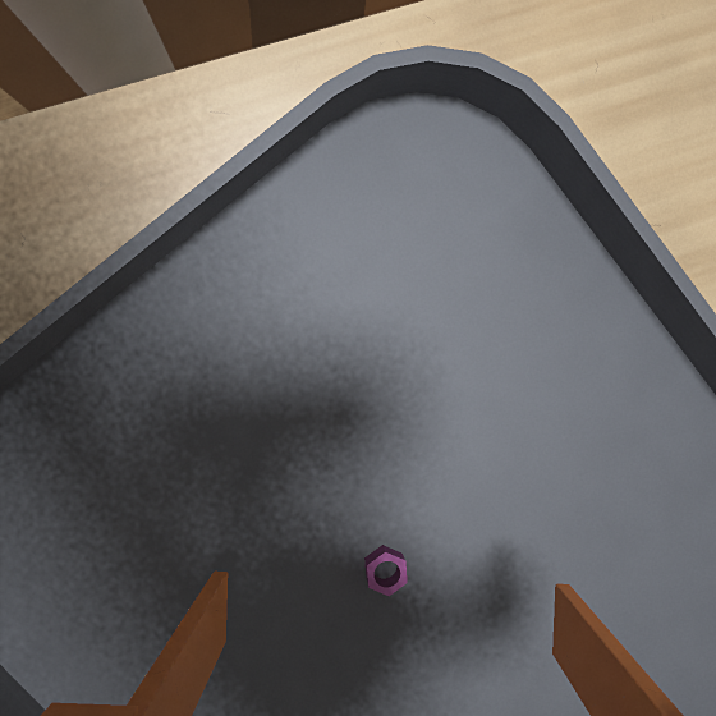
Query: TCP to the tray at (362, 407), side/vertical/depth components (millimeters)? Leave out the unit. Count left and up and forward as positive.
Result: (+7, +50, +40)
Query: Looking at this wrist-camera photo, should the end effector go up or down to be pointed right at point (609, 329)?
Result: up
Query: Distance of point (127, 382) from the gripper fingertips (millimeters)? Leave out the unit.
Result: 105
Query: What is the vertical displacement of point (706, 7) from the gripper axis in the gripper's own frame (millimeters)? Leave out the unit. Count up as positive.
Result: +188
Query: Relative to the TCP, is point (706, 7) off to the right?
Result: Yes
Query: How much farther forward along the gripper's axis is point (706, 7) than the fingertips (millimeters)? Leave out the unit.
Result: 52
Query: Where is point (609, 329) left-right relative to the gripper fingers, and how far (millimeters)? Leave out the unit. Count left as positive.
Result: -78
